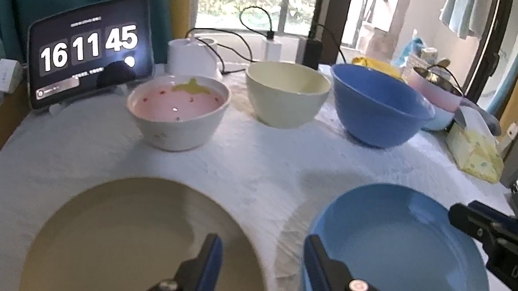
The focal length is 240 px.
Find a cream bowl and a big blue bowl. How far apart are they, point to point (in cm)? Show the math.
Cream bowl: at (286, 93), depth ≈ 26.5 cm
Big blue bowl: at (380, 109), depth ≈ 24.4 cm
Offset in the image plane ≈ 11.0 cm
Depth offset = 26.5 − 24.4 = 2.1 cm
Distance = √(offset in the image plane² + depth offset²) = √(11.0² + 2.1²) = 11.2 cm
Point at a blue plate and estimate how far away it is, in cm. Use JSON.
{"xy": [391, 242], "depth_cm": 20.2}
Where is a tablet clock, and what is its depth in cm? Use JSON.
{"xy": [90, 50], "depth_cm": 29.3}
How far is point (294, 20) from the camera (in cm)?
173.0
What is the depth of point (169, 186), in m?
0.20
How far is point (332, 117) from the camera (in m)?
0.37
